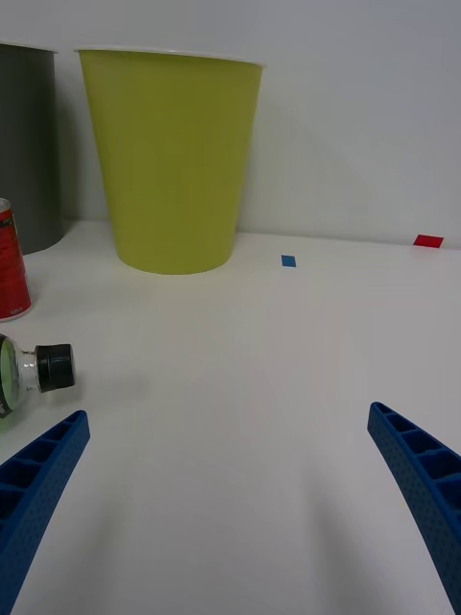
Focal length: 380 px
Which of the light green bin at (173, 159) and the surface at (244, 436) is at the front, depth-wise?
surface at (244, 436)
